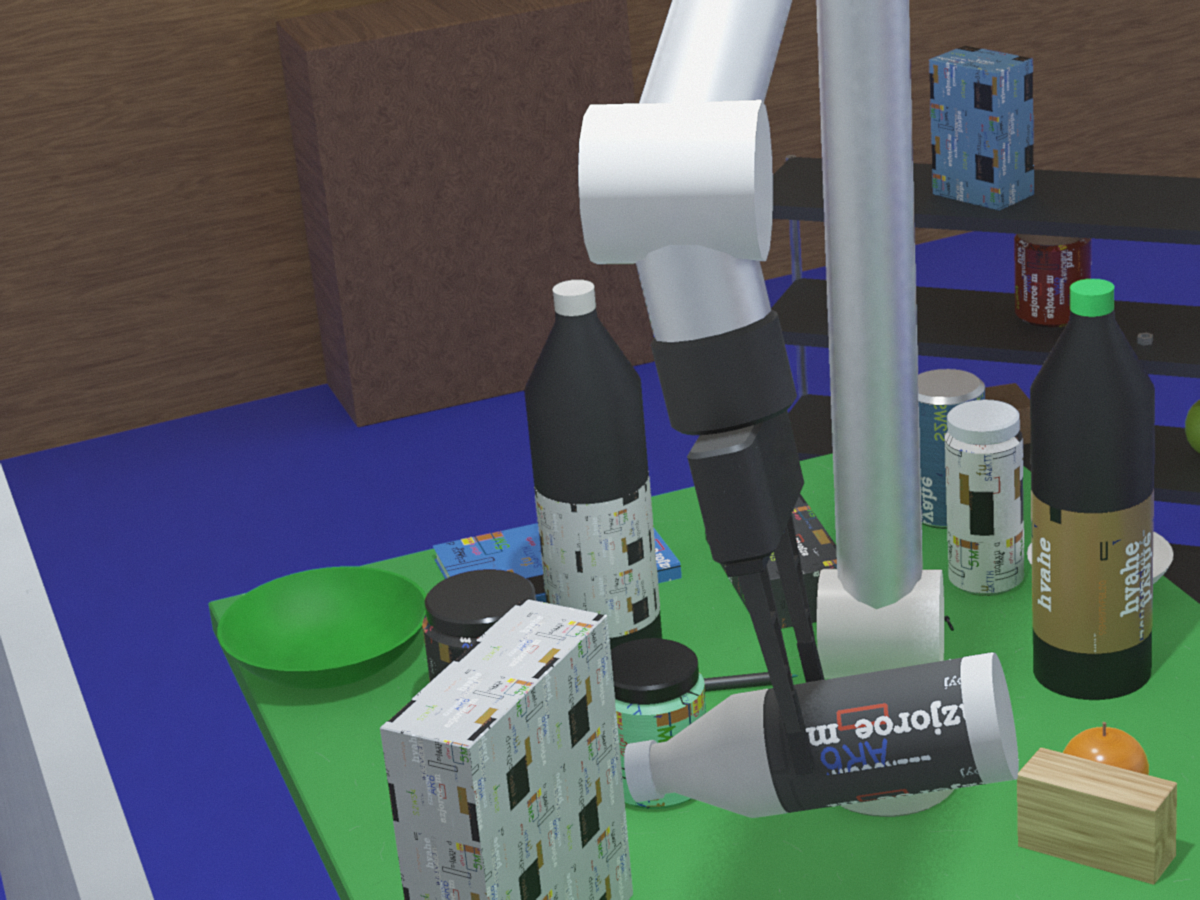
The range from the camera to the block seen at (1097, 815) is 5.4 ft.
The bottle seen at (846, 739) has a depth from the camera of 4.0 ft.
The range from the camera to the spot at (1157, 557) is 6.6 ft.
The range from the camera to the spot at (537, 889) is 5.1 ft.
Ranking the spot at (989, 395) and the spot at (316, 407) by depth, the farther comes out as the spot at (316, 407).
The direct distance between the bottle seen at (846, 739) and the bowl seen at (323, 626) works out to 2.9 ft.
Between the bowl seen at (323, 626) and the spot at (819, 450), the more distant from the lens is the spot at (819, 450).
